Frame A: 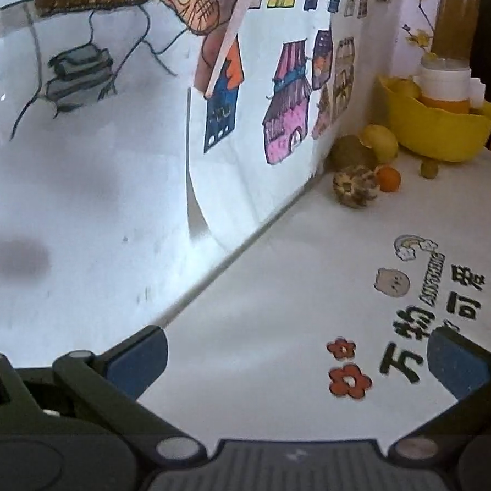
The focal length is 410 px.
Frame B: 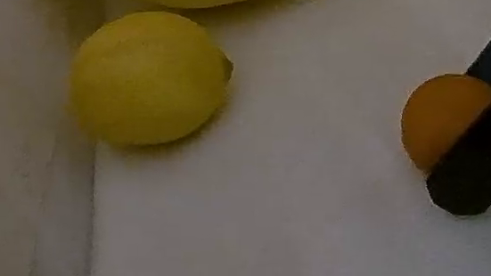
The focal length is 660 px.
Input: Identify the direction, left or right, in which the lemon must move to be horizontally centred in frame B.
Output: right
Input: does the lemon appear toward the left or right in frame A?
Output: right
